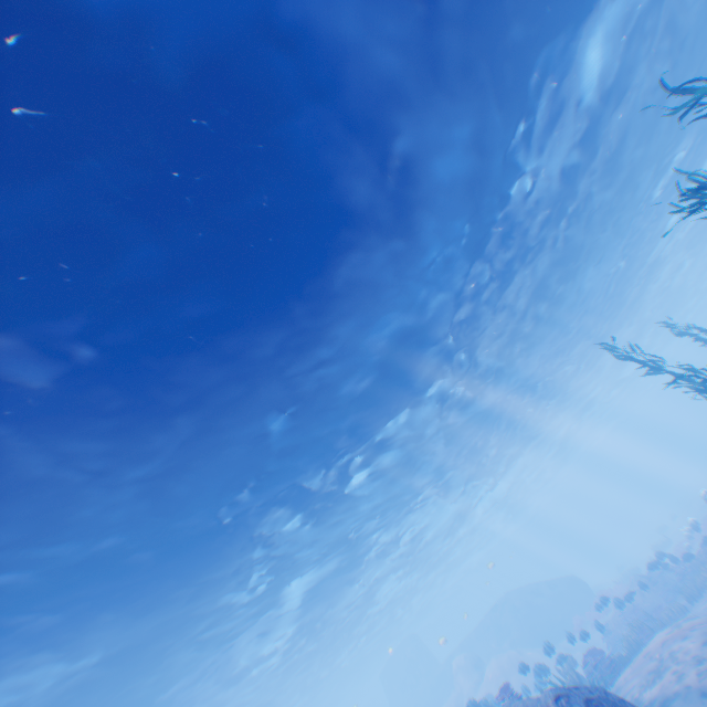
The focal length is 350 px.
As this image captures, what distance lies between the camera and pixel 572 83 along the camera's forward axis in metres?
11.4

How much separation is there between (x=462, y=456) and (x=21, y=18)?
2669 centimetres

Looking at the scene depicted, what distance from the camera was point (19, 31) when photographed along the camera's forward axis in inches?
186

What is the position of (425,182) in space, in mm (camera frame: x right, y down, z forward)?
(2066, -4873, 10094)

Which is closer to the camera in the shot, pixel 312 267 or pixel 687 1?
pixel 312 267

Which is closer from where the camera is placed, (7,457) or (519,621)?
(7,457)

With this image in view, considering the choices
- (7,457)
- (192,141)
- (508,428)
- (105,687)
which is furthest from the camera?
(508,428)

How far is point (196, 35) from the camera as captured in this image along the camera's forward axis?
18.8 ft

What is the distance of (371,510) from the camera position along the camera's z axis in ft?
68.4

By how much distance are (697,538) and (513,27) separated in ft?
112

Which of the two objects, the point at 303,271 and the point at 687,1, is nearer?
the point at 303,271

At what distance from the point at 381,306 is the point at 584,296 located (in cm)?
1745

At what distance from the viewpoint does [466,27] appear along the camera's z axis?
8.31 metres

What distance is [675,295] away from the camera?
125ft

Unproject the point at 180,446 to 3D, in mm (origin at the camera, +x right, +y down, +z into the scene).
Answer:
(-4910, 2651, 10039)

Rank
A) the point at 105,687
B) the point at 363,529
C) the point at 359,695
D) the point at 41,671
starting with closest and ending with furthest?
1. the point at 41,671
2. the point at 105,687
3. the point at 363,529
4. the point at 359,695

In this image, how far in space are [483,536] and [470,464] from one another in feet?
97.0

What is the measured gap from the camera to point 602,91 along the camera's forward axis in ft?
41.0

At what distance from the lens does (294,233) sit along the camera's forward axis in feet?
28.1

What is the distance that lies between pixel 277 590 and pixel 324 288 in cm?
1756

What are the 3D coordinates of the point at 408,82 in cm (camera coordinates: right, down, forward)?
(127, -630, 821)

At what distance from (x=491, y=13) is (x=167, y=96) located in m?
7.92

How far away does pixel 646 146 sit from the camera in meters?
16.5
